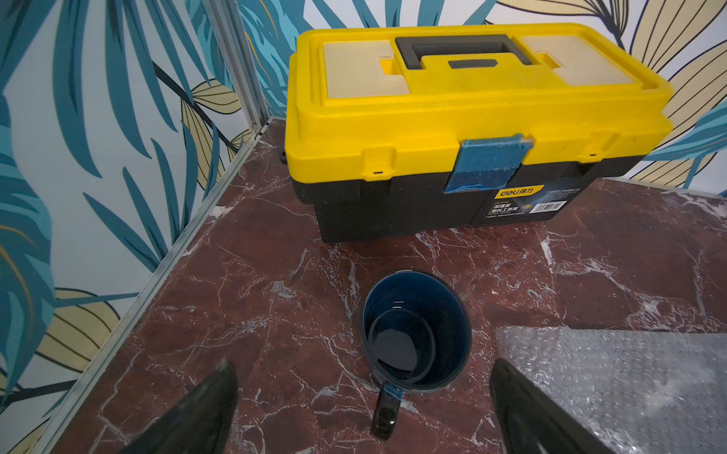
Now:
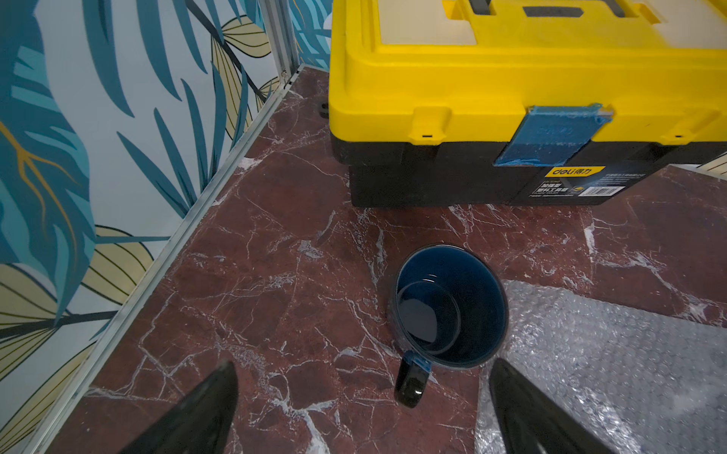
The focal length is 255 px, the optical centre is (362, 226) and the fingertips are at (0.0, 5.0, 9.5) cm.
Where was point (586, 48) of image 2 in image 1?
[502, 91]
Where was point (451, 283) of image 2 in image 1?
[419, 307]
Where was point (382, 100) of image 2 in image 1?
[333, 145]
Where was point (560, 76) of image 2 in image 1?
[482, 114]
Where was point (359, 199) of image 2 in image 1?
[328, 235]
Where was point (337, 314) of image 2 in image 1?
[312, 354]
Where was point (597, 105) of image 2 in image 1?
[519, 135]
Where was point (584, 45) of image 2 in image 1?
[500, 88]
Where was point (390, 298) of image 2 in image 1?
[359, 330]
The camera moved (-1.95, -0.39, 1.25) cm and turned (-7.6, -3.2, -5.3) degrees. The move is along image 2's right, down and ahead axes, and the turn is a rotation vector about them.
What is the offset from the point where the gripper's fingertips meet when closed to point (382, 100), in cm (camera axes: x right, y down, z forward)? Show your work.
In image 1: (333, 145)
Lens distortion: small
Without the rotation = (333, 145) rotated by (7.6, 3.2, 5.3) degrees = (356, 105)
Disparity in x = 356 − 382 = -26 px
Pixels from centre = 356 − 362 = -6 px
Depth = (focal length × move right − pixels from centre × move ahead) ÷ disparity = (255 × (-1.95) − (-6) × 1.25) ÷ (-26) = (-497.25 − (-7.5)) ÷ (-26) = -489.75 ÷ (-26) = 18.8 cm
Right of the camera ≈ 1.5 cm
Down from the camera ≈ -8.7 cm
Offset = (right, down, depth) − fingertips = (1.5, -8.7, 18.8) − (0.0, 5.0, 9.5) = (1.5, -13.7, 9.3) cm
Between the fingers? no
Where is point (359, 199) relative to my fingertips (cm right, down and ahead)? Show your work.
In image 1: (328, 235)
Lens distortion: small
Without the rotation = (328, 235) rotated by (7.6, 3.2, 5.3) degrees = (343, 199)
Disparity in x = 343 − 359 = -16 px
Pixels from centre = 343 − 362 = -19 px
Depth = (focal length × move right − pixels from centre × move ahead) ÷ disparity = (255 × (-1.95) − (-19) × 1.25) ÷ (-16) = (-497.25 − (-23.75)) ÷ (-16) = -473.5 ÷ (-16) = 29.6 cm
Right of the camera = (x − centre x) × depth ÷ focal length = (359 − 362) × 29.6 ÷ 255 = -0.3 cm
Down from the camera = (y − centre y) × depth ÷ focal length = (199 − 226) × 29.6 ÷ 255 = -3.1 cm
Offset = (right, down, depth) − fingertips = (-0.3, -3.1, 29.6) − (0.0, 5.0, 9.5) = (-0.3, -8.1, 20.1) cm
Between the fingers? no
